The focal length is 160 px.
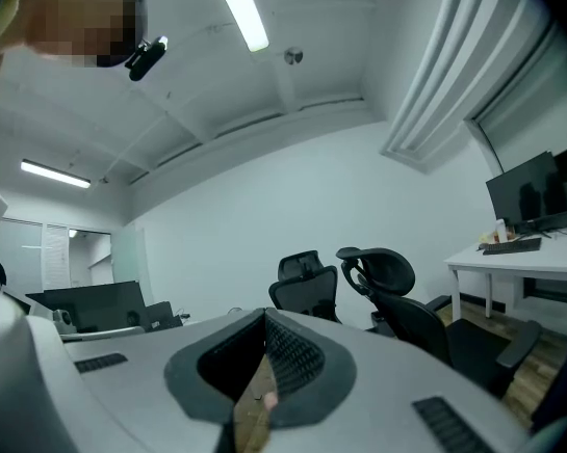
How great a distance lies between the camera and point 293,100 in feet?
6.278

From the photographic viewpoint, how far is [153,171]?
94.81 inches

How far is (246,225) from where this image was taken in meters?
1.850

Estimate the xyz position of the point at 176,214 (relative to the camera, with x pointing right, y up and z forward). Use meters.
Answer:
(-1.659, 0.196, 2.115)

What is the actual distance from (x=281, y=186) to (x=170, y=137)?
224.2 cm

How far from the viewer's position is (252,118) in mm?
2233

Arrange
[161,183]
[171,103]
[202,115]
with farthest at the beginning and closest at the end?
[161,183] > [202,115] > [171,103]

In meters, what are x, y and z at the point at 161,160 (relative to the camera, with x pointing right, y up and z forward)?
(-2.385, 1.343, 2.462)

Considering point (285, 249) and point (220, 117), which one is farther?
point (220, 117)

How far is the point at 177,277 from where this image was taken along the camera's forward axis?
1.927 metres

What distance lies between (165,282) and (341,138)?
3243mm

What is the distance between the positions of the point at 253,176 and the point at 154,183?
224.5cm

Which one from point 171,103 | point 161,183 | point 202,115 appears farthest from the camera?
point 161,183

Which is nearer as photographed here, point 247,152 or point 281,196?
point 281,196

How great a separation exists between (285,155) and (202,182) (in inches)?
50.18

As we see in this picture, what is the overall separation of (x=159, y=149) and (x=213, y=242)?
7.348 ft

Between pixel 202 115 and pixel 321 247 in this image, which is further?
pixel 202 115

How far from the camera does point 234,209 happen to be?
1918 mm

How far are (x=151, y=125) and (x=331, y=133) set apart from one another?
237.9 centimetres

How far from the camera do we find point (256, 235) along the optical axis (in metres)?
1.807

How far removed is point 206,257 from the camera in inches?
74.08

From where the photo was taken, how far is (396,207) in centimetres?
158.1

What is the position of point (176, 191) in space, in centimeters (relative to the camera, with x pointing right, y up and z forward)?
(-182.1, 61.2, 230.2)
